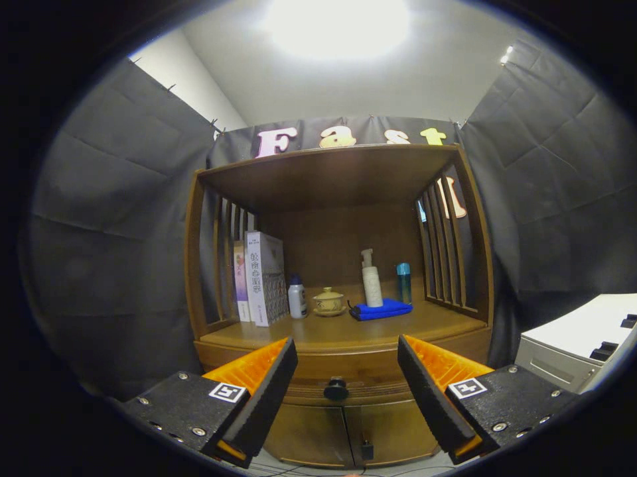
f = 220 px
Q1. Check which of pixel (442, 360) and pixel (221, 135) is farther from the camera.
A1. pixel (221, 135)

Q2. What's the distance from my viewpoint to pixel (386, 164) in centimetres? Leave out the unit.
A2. 40.8

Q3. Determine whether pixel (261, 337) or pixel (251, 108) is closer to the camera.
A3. pixel (261, 337)

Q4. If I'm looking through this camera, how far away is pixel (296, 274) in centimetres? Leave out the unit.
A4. 53.8

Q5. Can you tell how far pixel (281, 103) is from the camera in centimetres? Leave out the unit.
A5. 187.2

